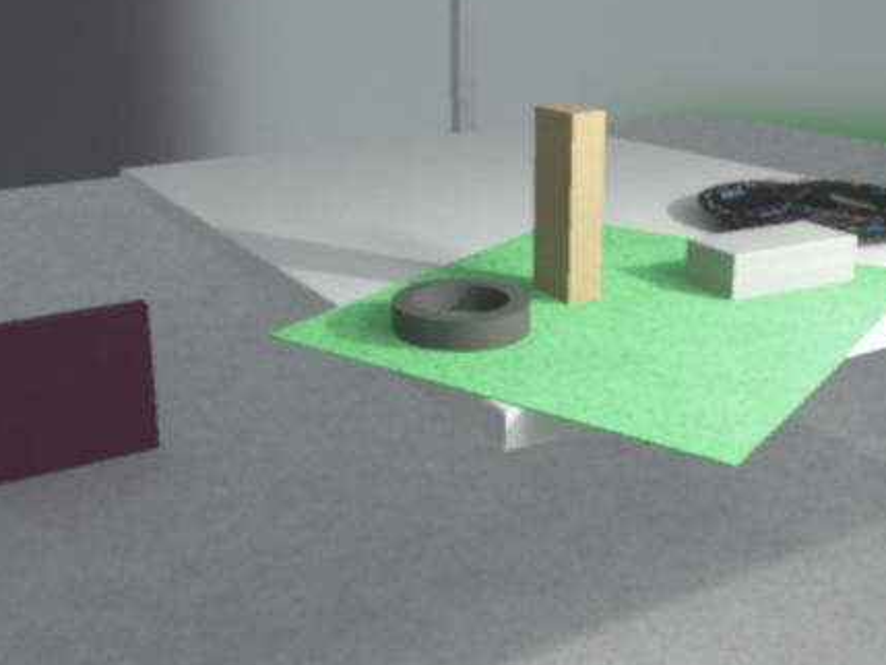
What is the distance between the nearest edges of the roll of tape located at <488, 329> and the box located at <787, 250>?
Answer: About 17.3 cm.
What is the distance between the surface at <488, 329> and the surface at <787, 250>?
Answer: About 28.8 cm.
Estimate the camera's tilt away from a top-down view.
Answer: About 70 degrees.
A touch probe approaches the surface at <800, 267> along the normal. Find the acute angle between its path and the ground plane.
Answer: About 0 degrees.
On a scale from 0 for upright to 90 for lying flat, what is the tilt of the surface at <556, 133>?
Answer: About 0 degrees.
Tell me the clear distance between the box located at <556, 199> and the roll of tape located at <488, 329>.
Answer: About 5.0 cm.
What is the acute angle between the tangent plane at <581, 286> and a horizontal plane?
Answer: About 90 degrees.
